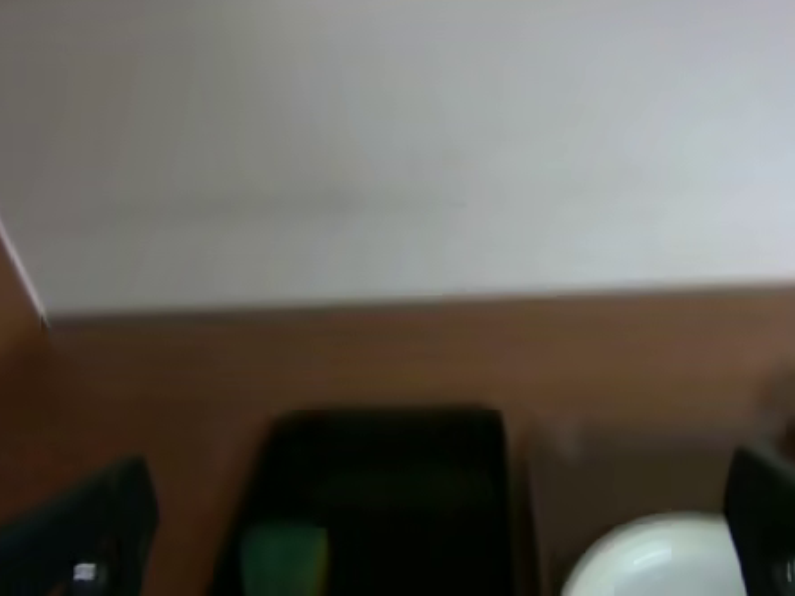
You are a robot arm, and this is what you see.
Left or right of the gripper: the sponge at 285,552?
Pretty sure it's left.
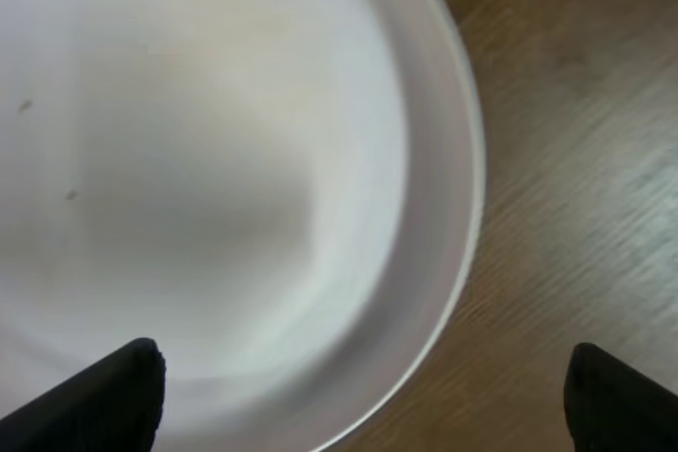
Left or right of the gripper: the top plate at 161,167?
Pretty sure it's left.
